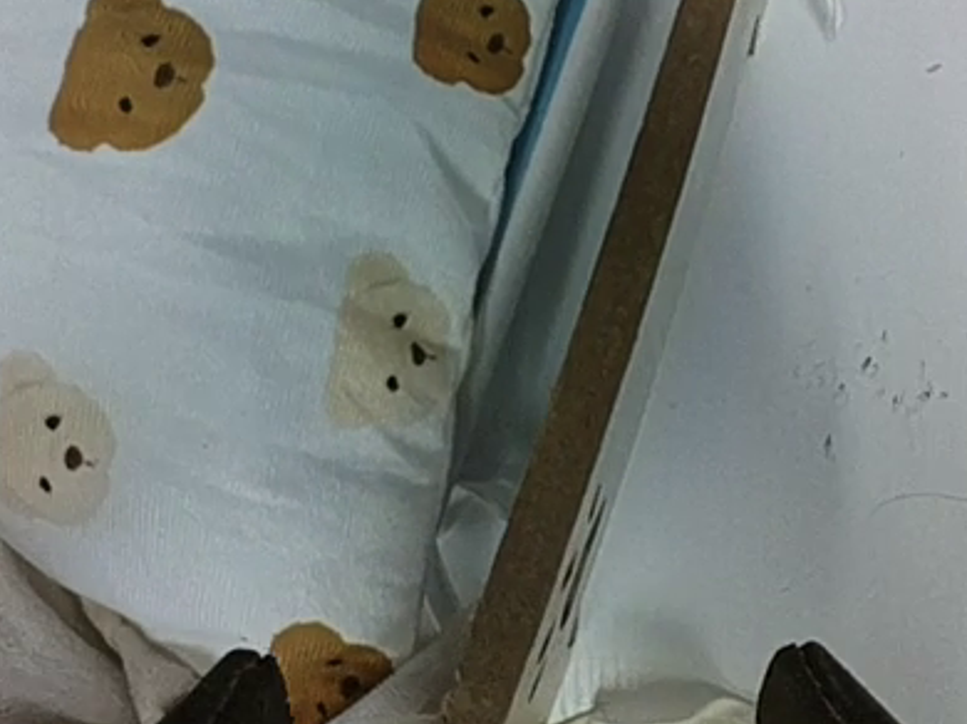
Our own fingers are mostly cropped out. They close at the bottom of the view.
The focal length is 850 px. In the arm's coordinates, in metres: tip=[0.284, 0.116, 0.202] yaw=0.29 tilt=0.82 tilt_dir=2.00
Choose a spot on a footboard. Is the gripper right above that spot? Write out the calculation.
Footboard: at (660, 187)
Where the gripper would land: (611, 606)
Error right in the image: about 0.021 m
Error up in the image: about 0.091 m
Image right, in the arm's axes = (cos(yaw), sin(yaw)) = (cos(0.29), sin(0.29)) = (0.958, 0.286)
Image up, in the arm's axes = (-sin(yaw), cos(yaw)) = (-0.286, 0.958)
Move = error right * image right + error up * image up = 0.021 * (0.958, 0.286) + 0.091 * (-0.286, 0.958) = (-0.006, 0.093) m
Goal = tip + move = (0.284, 0.116) + (-0.006, 0.093) = (0.278, 0.209) m
Distance to move = sqrt((-0.006)^2 + 0.093^2) = 0.093 m
Lined up (within 0.02 m)? 0.093 >= 0.02, so no
